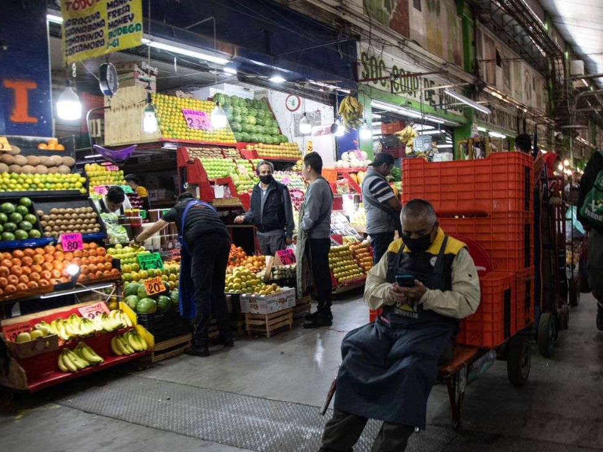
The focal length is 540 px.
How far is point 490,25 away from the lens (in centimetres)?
1897

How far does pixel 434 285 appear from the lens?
11.1ft

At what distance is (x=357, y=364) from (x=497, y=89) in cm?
1727

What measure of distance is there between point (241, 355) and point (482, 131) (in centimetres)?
1675

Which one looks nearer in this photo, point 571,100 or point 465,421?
point 465,421

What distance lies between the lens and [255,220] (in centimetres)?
757

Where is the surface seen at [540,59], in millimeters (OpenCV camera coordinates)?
(10915, -7614, 24319)

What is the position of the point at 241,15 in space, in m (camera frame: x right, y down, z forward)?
(-0.99, -3.49, 8.95)

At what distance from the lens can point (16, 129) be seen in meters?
6.01

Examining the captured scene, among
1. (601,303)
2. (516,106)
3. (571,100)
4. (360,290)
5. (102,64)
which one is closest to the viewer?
(601,303)

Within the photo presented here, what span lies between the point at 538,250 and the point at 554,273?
0.65 meters

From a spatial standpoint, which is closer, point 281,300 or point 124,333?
point 124,333

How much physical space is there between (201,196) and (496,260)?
21.4 ft

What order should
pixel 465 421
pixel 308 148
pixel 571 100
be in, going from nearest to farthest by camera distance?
pixel 465 421 → pixel 308 148 → pixel 571 100

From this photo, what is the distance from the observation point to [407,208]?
341 centimetres

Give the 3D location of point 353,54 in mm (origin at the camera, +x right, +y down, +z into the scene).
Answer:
(1146, -3745, 11716)

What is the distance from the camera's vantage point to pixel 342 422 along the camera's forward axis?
295cm

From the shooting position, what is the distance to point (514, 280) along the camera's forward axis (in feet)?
13.2

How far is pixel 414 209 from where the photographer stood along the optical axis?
11.1 ft

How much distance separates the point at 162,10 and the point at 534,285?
5.93 metres

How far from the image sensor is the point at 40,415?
4.35 m

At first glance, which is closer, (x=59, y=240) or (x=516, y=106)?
(x=59, y=240)

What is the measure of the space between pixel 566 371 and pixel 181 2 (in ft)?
22.4
